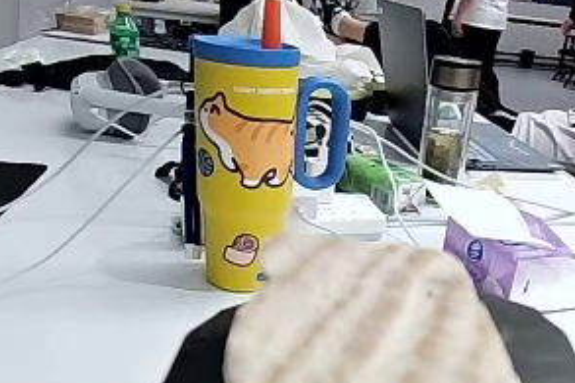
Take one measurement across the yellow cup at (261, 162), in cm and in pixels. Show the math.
Actual span ≈ 13.2 cm
Opposite edges: (198, 165), (343, 160)
Span in pixels = sqrt((343 - 198)^2 + (165 - 160)^2) = 145 px
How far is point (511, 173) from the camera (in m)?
0.98
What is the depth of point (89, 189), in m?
0.72
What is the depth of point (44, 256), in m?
0.56
